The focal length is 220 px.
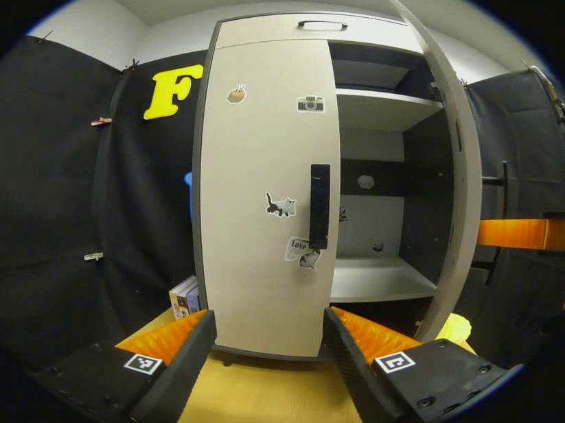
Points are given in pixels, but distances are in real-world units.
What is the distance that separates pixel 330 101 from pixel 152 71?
1.01m

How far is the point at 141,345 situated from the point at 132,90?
121.9 centimetres

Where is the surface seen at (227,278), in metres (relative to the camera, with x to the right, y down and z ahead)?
(-0.107, 0.151, 0.408)

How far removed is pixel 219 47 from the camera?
0.35 meters

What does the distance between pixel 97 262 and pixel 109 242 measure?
137mm

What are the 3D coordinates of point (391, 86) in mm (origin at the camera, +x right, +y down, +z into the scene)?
(362, -454, 537)

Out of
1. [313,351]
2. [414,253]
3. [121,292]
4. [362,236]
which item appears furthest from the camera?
[121,292]

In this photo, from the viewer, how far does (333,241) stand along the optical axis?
0.37 m

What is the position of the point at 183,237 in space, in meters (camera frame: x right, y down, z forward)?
(-0.409, 0.124, 0.839)

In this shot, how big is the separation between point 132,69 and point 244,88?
1.01m

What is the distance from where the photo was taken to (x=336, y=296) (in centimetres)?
41.3

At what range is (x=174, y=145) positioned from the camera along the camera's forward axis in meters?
0.79

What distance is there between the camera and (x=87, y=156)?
2.239 feet

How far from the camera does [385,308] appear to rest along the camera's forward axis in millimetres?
511

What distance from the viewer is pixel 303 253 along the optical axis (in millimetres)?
380

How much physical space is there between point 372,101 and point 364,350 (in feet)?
1.58

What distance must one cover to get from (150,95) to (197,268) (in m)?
0.94

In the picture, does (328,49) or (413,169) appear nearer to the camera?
(328,49)

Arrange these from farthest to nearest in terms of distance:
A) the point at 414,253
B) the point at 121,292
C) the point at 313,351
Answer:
1. the point at 121,292
2. the point at 414,253
3. the point at 313,351

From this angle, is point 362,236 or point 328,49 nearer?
point 328,49

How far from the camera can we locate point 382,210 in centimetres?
63.8

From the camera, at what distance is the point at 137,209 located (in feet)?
2.69

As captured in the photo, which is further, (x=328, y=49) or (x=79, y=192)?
(x=79, y=192)
